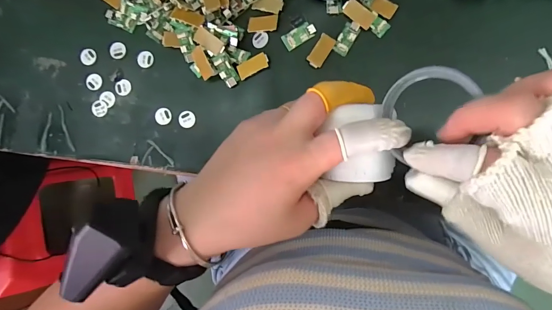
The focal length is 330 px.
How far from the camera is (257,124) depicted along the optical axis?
0.751 ft

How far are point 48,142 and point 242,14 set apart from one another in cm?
24.9

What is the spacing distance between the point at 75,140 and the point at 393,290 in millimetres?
348

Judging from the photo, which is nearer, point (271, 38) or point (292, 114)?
point (292, 114)

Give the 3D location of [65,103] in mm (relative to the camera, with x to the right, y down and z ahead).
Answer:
(-225, -56, 371)

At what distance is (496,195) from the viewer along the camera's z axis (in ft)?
0.483

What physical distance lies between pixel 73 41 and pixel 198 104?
0.161m

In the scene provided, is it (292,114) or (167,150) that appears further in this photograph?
(167,150)

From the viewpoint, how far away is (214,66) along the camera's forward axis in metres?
0.328

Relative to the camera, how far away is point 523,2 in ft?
0.947

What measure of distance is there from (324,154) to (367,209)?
0.221 metres

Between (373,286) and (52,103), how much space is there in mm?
372

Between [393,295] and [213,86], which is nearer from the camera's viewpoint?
[393,295]

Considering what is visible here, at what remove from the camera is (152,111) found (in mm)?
348

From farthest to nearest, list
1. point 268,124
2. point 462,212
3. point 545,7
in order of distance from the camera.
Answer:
1. point 545,7
2. point 268,124
3. point 462,212

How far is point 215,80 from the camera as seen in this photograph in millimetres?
334

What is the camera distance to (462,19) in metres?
0.297

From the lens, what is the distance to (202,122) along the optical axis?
342mm

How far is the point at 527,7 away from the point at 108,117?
1.391 ft

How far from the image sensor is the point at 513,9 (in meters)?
0.291

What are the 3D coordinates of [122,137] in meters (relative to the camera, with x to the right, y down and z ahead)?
(-0.159, -0.018, 0.354)

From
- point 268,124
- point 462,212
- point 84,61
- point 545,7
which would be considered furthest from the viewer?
point 84,61

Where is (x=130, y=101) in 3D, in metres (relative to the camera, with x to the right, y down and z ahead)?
(-0.150, -0.056, 0.352)
